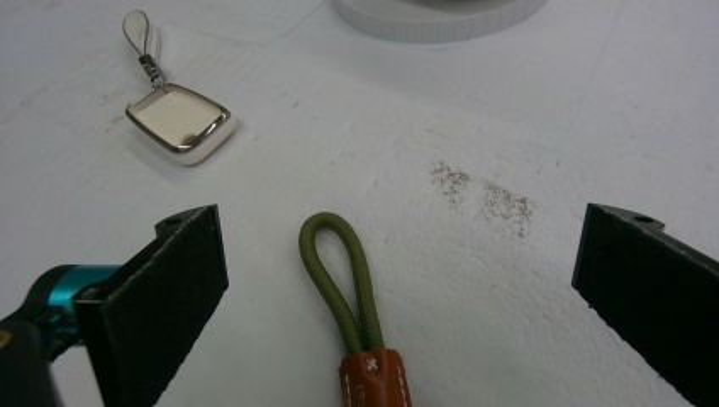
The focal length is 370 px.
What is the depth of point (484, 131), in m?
0.192
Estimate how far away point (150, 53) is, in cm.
26.9
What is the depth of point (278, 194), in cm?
19.1
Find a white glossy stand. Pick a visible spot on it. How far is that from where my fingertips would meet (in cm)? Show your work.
Where the fingertips would meet: at (388, 224), depth ≈ 11.2 cm
White glossy stand: at (423, 21), depth ≈ 23.2 cm
Forward = object depth - fingertip depth = 23.2 - 11.2 = 12.0 cm
Right of the fingertips ≈ 3.2 cm
Down from the fingertips ≈ -12.1 cm
Distance = sqrt(forward^2 + right^2 + down^2) = sqrt(12.0^2 + 3.2^2 + (-12.1)^2) = 17.3 cm
